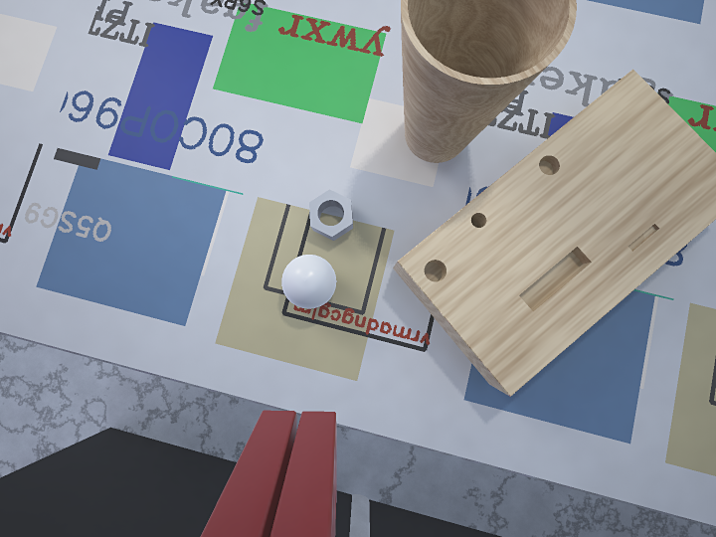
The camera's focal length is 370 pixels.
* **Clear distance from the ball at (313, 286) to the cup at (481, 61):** 11.0 centimetres
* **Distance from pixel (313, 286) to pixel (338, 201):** 7.2 centimetres
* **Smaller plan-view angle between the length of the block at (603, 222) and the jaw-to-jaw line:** 40°
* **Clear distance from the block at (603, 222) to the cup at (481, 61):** 3.3 centimetres
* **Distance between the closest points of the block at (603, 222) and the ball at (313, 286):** 4.4 centimetres
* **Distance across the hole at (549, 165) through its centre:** 1.4 centimetres
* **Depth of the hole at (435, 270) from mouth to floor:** 1.4 centimetres
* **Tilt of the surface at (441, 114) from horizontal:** 83°
